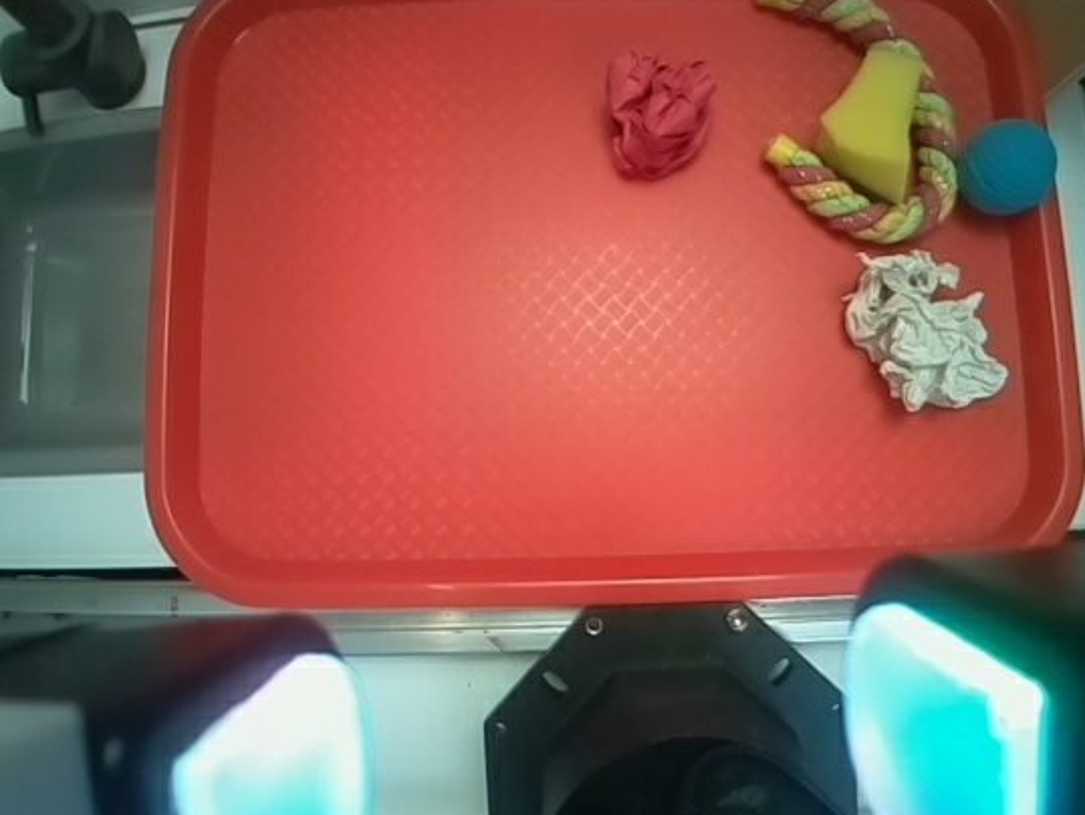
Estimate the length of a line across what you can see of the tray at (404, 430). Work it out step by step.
Real size ≈ 41.2 cm
Opposite edges: (152, 283), (1063, 262)
Size in the image = √((1063 - 152)² + (283 - 262)²) = 911 px
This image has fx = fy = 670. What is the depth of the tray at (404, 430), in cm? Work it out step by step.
Distance = focal length · real size / size in the image = 670 · 41.2 / 911 = 30.3 cm
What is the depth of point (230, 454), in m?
0.296
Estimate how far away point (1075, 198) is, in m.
0.307
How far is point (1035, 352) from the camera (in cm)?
29.5
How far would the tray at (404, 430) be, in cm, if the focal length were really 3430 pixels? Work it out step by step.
Distance = focal length · real size / size in the image = 3430 · 41.2 / 911 = 155.1 cm
